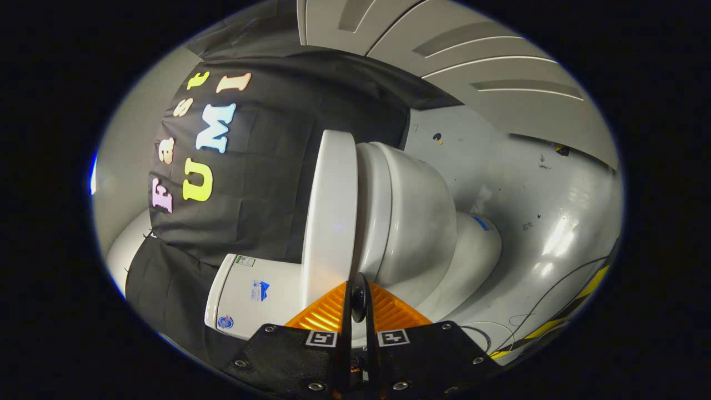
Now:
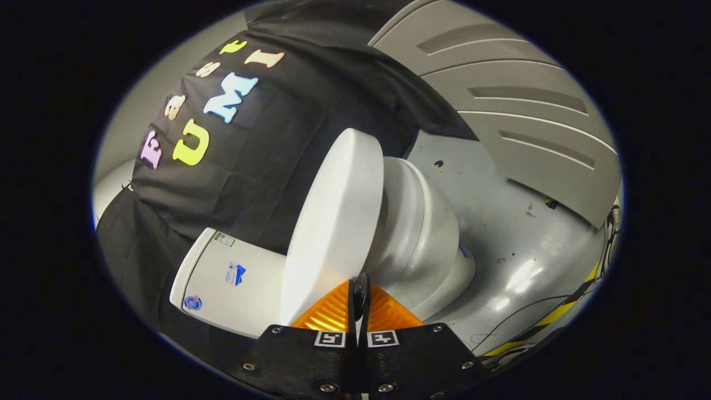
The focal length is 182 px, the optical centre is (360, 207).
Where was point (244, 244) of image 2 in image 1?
[264, 262]
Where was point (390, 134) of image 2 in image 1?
[382, 122]
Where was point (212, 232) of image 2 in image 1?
[233, 257]
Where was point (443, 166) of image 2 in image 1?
[442, 138]
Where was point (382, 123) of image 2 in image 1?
[371, 112]
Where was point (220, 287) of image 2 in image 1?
[247, 304]
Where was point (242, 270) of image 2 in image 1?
[266, 285]
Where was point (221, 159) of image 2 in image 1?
[229, 188]
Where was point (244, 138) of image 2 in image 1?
[243, 163]
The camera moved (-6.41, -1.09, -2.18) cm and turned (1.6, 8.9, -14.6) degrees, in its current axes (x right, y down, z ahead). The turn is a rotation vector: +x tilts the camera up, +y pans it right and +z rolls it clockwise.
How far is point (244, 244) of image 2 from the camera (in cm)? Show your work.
Match in image 1: (264, 262)
Lens distortion: too large to triangulate
Estimated depth ≈ 45.0 cm
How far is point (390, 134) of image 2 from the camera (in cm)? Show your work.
Match in image 1: (382, 122)
Lens distortion: too large to triangulate
Estimated depth ≈ 97.2 cm
